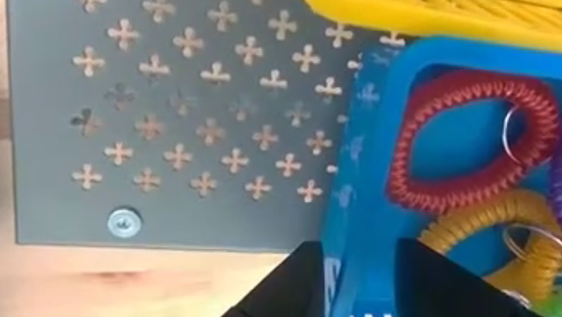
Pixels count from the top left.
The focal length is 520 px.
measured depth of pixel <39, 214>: 154 millimetres
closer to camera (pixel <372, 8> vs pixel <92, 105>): Pixel <372, 8>
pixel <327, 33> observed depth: 148 millimetres
